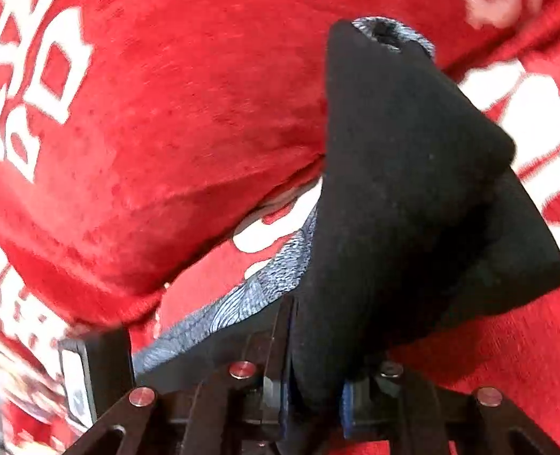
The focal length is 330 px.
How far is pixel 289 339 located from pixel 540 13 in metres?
0.295

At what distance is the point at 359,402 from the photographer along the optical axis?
0.072 meters

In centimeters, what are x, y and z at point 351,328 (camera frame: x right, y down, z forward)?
(1.8, 2.6, 8.0)

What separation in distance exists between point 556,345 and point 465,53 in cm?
22.3

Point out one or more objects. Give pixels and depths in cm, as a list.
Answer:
- red plush cover [193, 83]: 20.9 cm

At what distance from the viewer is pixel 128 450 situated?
0.053m

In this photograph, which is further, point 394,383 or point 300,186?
point 300,186

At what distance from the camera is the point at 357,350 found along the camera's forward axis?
0.083 meters

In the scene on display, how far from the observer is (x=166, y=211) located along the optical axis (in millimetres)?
292

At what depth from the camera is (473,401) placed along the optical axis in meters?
0.062

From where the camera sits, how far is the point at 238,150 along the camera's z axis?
254 mm

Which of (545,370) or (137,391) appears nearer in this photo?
(137,391)

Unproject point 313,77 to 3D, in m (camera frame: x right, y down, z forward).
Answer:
(0.021, -0.103, 0.209)

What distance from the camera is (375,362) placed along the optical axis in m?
0.085

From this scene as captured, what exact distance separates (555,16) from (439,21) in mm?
112

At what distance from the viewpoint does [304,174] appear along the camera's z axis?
0.301m

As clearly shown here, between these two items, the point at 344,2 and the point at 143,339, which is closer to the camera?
the point at 344,2

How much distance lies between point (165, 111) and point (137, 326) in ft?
1.195
